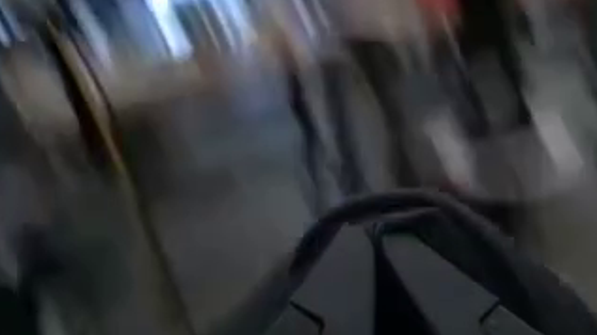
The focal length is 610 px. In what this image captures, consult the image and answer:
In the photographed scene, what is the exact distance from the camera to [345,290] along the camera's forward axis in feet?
0.254

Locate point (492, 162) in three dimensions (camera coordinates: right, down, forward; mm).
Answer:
(542, -14, 1689)

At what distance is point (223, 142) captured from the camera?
2827mm

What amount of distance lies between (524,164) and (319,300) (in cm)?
169.0

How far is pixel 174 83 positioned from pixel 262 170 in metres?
0.561

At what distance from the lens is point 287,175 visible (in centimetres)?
283.9

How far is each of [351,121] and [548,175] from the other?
44.56 inches

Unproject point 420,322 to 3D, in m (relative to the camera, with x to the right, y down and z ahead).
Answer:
(0.014, 0.018, 0.072)

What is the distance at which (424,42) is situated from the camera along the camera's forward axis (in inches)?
99.01

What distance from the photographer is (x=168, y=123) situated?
9.107ft

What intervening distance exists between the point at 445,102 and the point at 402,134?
0.738 feet

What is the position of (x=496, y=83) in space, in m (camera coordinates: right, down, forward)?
(0.539, -0.228, 1.639)

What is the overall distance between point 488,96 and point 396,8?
0.977 meters

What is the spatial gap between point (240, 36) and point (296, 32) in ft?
0.796

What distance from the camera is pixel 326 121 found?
263.7 cm

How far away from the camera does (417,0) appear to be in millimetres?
2493

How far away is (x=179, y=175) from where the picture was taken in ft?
9.116

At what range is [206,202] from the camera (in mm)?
2782
